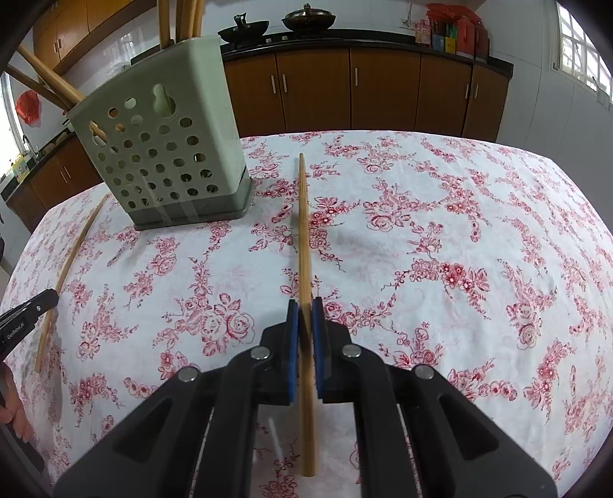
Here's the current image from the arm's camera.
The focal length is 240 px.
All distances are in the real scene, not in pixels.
Question: Point (356,79) and point (366,86): distance? Round it. Tell me briefly.
Answer: Estimated: 7 cm.

Question: What's the 3D distance point (279,418) to point (351,308)? Round it. Tell me briefly.
Answer: Estimated: 7 cm.

Question: In this picture, how far from the camera is point (301,69)? Round it. Tell me briefly.
Answer: About 96 cm.

